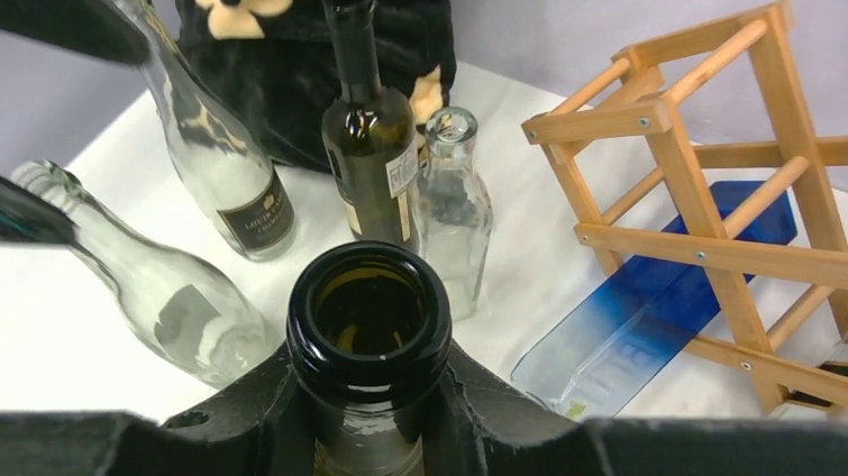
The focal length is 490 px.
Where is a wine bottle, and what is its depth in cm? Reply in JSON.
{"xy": [370, 139], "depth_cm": 36.0}
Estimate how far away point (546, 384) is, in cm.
37.6
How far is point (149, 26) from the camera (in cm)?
31.5
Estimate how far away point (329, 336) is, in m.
0.11
